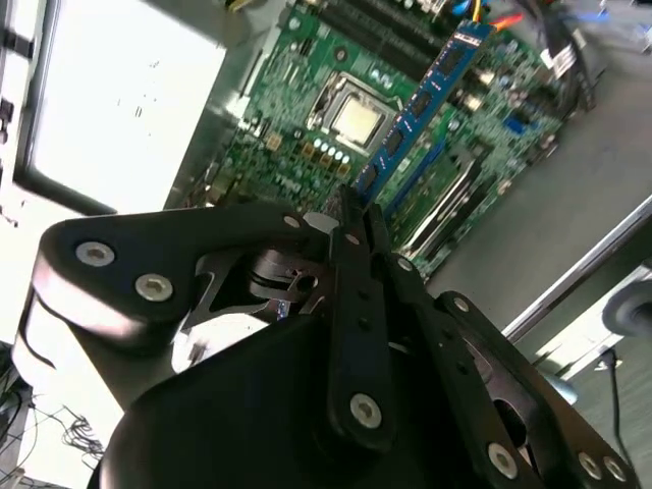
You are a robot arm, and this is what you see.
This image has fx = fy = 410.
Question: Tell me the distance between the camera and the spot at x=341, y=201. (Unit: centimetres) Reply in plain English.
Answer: I'd say 15.2 cm.

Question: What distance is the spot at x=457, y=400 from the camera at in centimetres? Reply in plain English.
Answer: I'd estimate 7.6 cm.

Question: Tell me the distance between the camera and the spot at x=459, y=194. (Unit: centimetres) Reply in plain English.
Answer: I'd say 30.9 cm.

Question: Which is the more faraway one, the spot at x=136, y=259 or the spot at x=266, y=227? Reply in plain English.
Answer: The farther one is the spot at x=266, y=227.

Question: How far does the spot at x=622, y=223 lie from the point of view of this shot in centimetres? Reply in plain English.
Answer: Close to 22.9 cm.

